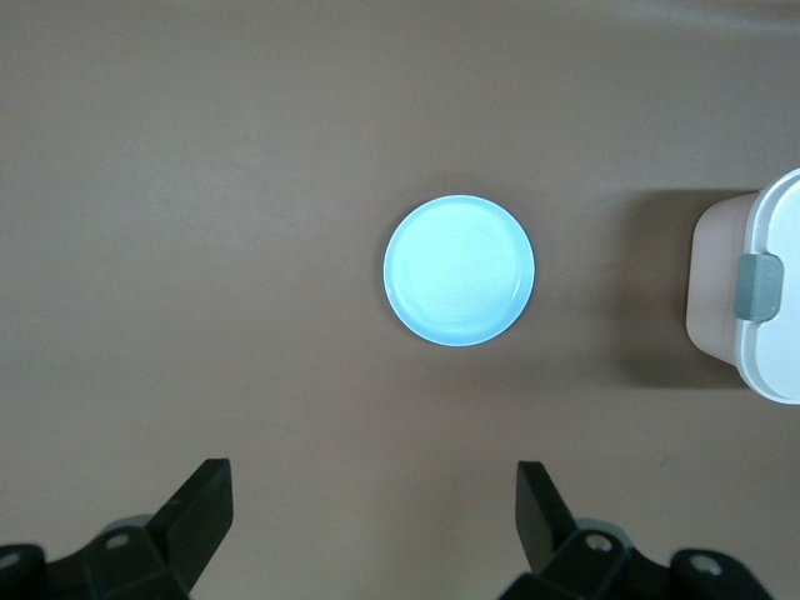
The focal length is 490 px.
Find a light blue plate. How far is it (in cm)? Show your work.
Position in the image: (459, 269)
Opposite edges: (405, 324), (511, 218)
Span in pixels = √((511 - 405)² + (324 - 218)²) = 150 px
Physical span ≈ 18.5 cm
Depth = focal length × physical span / span in pixels = 490 × 18.5 / 150 = 60.4 cm
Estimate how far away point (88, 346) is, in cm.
61.8
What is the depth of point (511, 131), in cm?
59.6
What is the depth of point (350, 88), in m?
0.585
